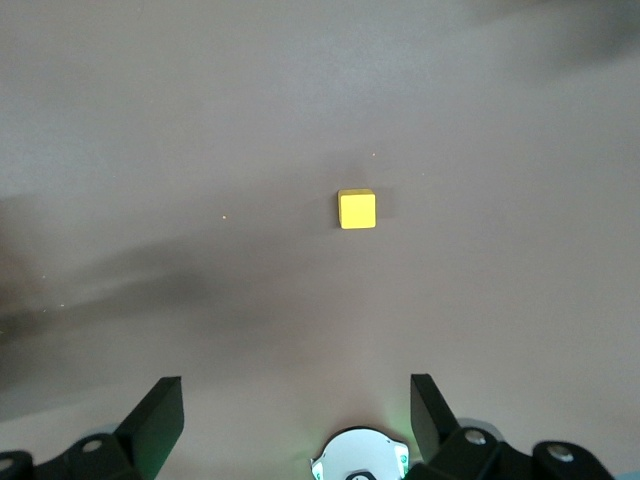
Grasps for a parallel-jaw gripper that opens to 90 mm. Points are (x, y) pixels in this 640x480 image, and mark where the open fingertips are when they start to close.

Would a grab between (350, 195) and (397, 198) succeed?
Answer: No

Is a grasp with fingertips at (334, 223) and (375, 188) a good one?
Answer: Yes

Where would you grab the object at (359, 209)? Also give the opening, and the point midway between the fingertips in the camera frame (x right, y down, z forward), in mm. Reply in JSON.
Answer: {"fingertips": [[333, 207], [378, 206]], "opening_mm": 67, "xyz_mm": [50, -52, 580]}

